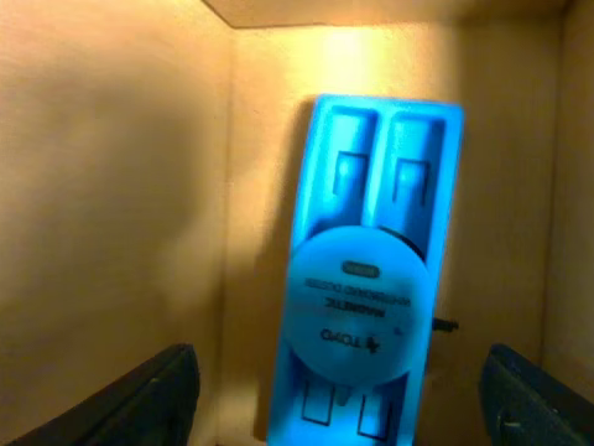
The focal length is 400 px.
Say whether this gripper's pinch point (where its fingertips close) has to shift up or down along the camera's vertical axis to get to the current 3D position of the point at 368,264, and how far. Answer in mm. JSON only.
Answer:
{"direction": "up", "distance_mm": 20}

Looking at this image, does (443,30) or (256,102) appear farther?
(256,102)

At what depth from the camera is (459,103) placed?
148 millimetres

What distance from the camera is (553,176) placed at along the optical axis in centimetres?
13.8

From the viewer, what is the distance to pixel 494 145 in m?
0.145

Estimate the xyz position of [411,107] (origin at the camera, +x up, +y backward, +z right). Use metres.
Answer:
(0.039, -0.133, 0.039)

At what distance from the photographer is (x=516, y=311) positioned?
5.64 inches

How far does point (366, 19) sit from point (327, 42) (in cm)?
1.8

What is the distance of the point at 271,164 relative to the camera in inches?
6.71

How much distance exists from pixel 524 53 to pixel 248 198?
121 mm

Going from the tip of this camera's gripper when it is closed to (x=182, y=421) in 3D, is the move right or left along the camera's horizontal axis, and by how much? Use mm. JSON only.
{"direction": "left", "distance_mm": 33}

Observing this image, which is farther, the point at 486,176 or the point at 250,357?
the point at 250,357

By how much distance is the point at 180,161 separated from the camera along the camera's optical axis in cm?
14.7

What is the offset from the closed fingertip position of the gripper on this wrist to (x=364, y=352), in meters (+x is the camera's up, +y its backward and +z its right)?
(-0.008, -0.034, 0.014)

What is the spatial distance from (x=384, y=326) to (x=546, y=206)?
0.076 metres

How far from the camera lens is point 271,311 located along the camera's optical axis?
0.171 metres

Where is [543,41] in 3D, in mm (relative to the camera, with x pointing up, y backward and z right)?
(67, -138, 90)

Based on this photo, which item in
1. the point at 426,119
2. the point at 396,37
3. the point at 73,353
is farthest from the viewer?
the point at 396,37

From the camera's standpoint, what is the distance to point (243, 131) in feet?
0.570

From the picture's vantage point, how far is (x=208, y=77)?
0.519 feet

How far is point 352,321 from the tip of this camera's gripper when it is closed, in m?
0.037

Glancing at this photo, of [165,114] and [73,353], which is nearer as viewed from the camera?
[73,353]

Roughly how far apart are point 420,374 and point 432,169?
0.068 metres

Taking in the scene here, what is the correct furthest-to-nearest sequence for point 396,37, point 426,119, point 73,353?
point 396,37, point 426,119, point 73,353

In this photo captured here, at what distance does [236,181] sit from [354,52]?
0.236ft

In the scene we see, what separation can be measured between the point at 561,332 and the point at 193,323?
0.438 ft

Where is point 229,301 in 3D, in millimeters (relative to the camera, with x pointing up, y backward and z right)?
(-34, -177, -29)
